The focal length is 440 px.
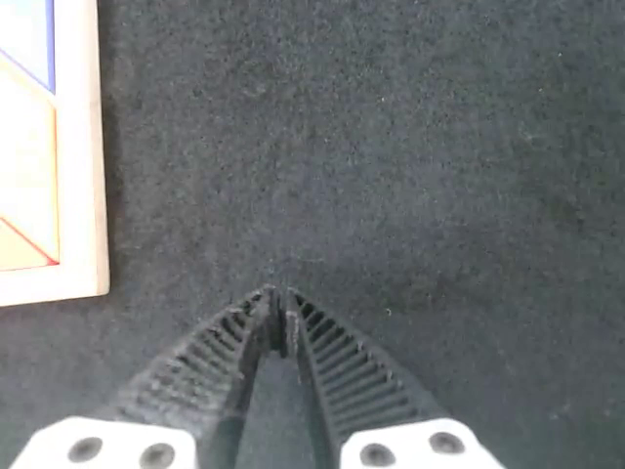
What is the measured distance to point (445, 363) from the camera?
13.1 cm

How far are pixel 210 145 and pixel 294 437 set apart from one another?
3.56 inches

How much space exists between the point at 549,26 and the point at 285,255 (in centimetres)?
11.0

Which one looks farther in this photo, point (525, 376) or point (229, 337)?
point (525, 376)

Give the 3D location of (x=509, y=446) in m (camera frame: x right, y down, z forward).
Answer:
(0.058, 0.063, 0.128)

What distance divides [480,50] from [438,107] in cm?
2.3

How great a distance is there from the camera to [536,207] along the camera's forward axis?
0.134 meters

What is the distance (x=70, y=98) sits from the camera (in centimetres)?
13.2

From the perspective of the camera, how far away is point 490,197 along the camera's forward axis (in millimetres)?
135

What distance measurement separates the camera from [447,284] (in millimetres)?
133

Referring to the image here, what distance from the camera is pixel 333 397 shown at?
0.277 ft

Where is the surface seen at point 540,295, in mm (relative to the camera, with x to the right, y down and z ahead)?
(69, 20, 132)

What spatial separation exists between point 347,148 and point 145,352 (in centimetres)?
8.6

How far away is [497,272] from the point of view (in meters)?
0.133

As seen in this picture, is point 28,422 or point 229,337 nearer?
point 229,337

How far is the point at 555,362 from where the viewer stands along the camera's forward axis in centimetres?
13.0

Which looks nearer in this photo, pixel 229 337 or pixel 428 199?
pixel 229 337

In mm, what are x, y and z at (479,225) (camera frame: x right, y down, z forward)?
(52, -1, 134)

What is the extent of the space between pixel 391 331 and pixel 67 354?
9.6 cm

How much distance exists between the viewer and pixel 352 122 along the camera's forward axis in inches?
5.41
